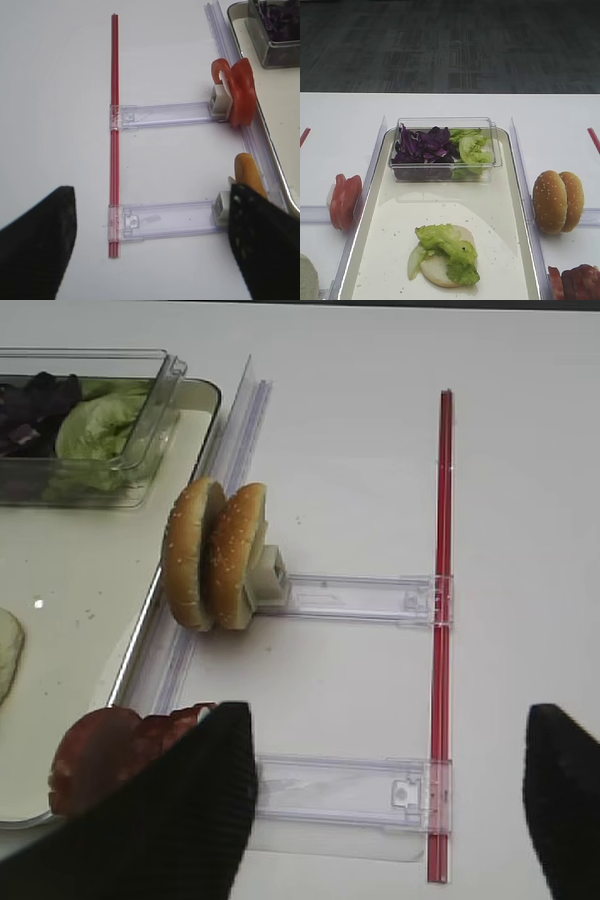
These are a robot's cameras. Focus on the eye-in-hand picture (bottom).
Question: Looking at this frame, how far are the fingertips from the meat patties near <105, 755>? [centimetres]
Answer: 21.6cm

